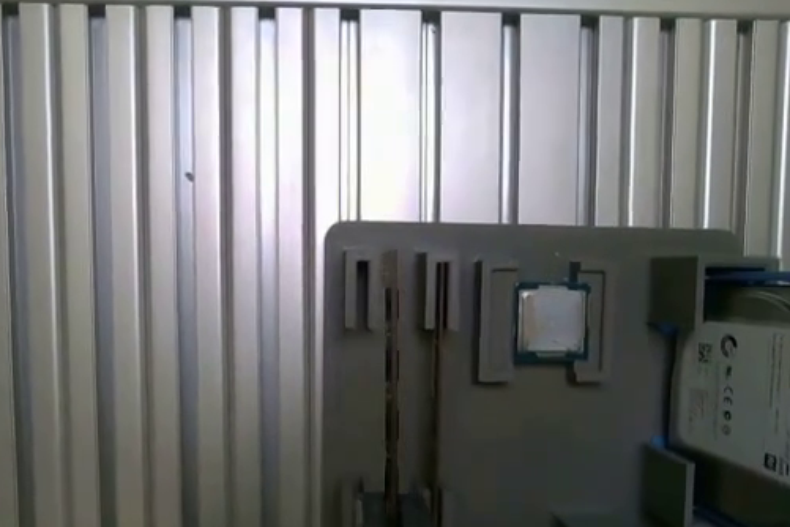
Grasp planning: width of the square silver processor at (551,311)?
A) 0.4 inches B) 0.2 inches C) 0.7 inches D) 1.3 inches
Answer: D
